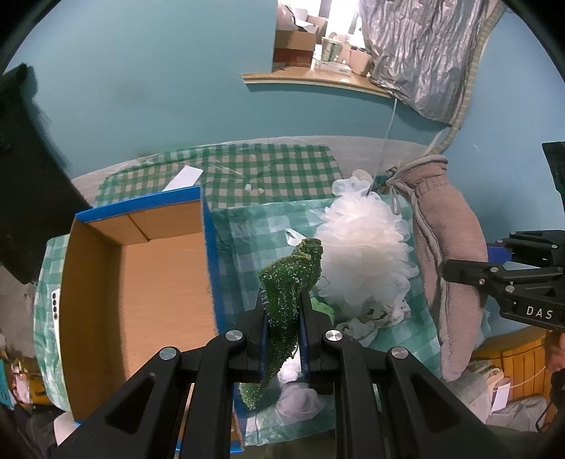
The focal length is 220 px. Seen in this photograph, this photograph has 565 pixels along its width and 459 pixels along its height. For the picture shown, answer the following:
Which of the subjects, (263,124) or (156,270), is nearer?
(156,270)

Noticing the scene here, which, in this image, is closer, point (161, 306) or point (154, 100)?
point (161, 306)

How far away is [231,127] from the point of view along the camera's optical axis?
2.650 ft

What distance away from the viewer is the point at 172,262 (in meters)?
0.315

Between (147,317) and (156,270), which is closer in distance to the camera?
(147,317)

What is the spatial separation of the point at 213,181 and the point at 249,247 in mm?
569

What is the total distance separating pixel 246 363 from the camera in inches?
2.60

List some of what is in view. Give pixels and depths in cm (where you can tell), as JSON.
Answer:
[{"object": "sparkly green knitted scrubber", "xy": [287, 282], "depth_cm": 9.9}, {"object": "open blue cardboard box", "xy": [208, 268]}]

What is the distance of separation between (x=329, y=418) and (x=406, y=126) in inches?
48.92

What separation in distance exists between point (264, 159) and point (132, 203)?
732mm

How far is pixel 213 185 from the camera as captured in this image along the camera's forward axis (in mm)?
805

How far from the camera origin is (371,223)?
0.798ft

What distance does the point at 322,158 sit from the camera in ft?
3.037

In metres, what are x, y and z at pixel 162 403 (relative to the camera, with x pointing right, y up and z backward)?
(-0.034, -0.047, -0.041)

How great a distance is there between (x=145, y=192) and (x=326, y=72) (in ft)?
3.011

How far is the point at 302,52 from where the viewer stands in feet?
2.031

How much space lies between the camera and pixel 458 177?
2.796 ft

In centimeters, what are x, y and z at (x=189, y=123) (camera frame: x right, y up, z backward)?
(-37.2, 46.4, -74.0)
